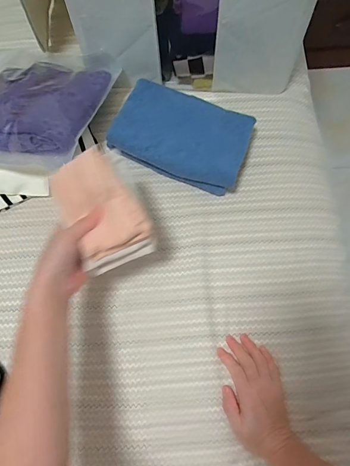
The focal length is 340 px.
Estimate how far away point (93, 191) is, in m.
0.417
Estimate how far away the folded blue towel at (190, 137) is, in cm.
60.3
